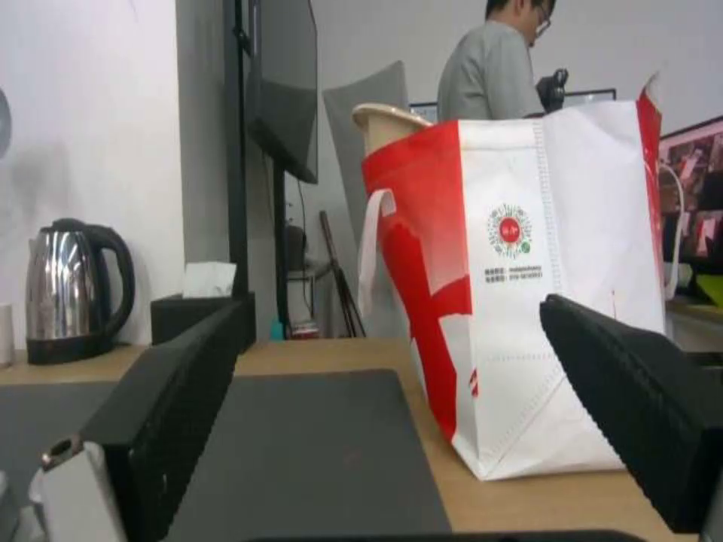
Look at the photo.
the spot at pixel (522,391) or the spot at pixel (150,38) nearer to camera
Answer:
the spot at pixel (522,391)
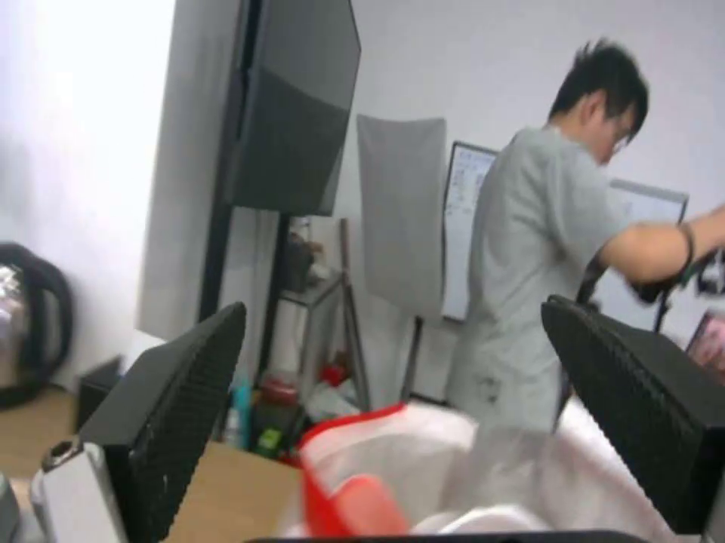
the spot at pixel (193,510) or the spot at pixel (341,26) nearer to camera
Answer:
the spot at pixel (193,510)
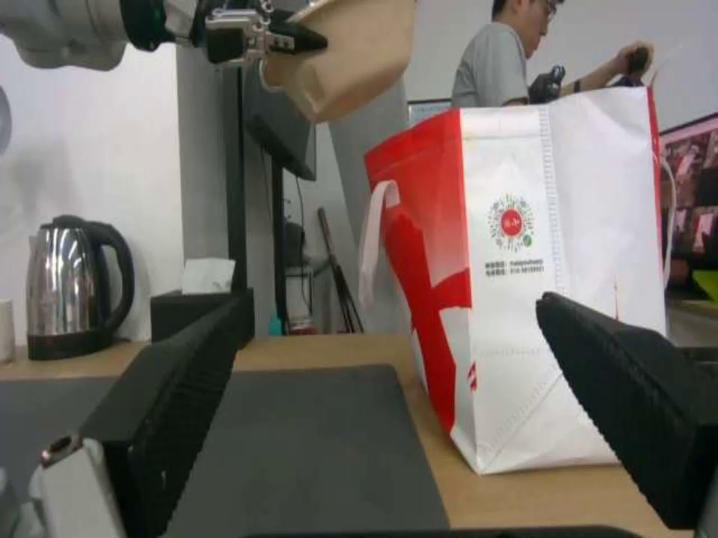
the spot at pixel (35,239) or the spot at pixel (559,258) nearer to camera
Answer:
the spot at pixel (559,258)
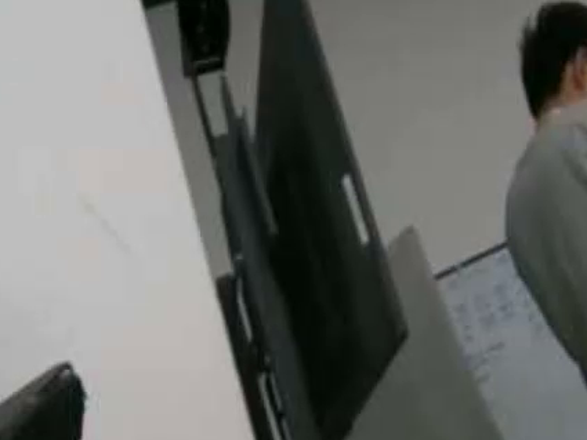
the spot at pixel (287,277) or the spot at pixel (521,226) nearer to camera
Answer:
the spot at pixel (287,277)
